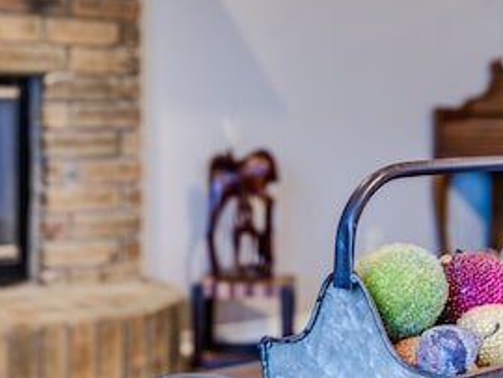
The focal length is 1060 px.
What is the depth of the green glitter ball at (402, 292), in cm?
88.8
